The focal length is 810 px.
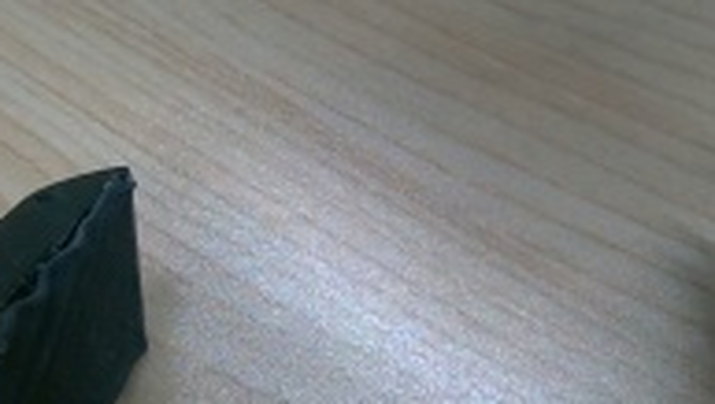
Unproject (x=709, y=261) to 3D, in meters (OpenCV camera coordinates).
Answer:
(0.047, 0.008, 0.106)

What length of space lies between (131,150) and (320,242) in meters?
0.031

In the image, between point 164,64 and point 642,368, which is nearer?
point 642,368

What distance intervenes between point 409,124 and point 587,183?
1.05 inches

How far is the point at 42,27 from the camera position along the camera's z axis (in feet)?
0.415

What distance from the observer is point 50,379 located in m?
0.071

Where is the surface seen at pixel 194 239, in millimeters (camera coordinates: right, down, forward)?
(-22, 5, 110)

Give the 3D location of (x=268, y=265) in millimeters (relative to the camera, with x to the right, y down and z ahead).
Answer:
(-12, 8, 108)

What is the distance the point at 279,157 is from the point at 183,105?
0.017 metres

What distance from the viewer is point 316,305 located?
105 millimetres

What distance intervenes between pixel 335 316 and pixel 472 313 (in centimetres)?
1.8

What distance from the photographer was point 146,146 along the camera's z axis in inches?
4.59

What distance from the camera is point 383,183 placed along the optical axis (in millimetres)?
113

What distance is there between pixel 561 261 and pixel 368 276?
26 mm

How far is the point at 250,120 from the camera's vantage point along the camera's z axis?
0.387ft

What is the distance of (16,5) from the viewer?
0.129 m

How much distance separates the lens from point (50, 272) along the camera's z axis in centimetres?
7.0

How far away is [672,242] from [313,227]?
1.91 inches

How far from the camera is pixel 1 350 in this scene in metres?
0.062
